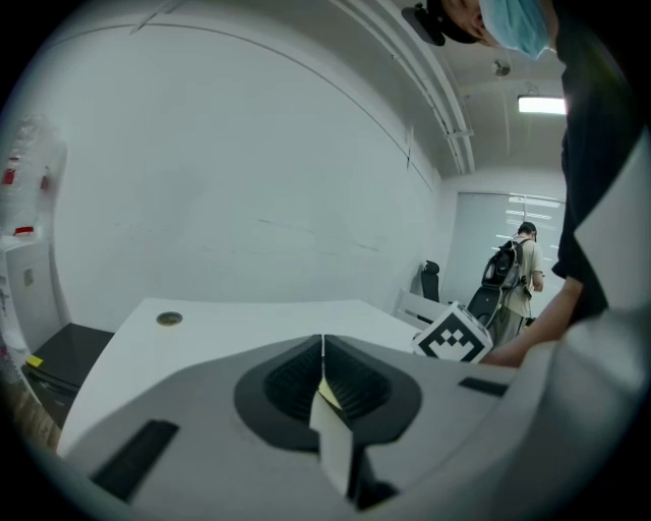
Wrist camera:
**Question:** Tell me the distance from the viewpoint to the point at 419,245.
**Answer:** ~176.4 centimeters

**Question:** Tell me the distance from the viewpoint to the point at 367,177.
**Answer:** ~103.9 centimeters

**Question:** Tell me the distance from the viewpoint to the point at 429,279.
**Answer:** ~178.9 centimeters

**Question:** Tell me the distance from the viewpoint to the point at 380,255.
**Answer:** ~129.2 centimeters

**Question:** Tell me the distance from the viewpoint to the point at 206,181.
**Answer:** ~50.9 centimeters

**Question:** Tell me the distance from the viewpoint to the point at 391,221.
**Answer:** ~129.7 centimeters

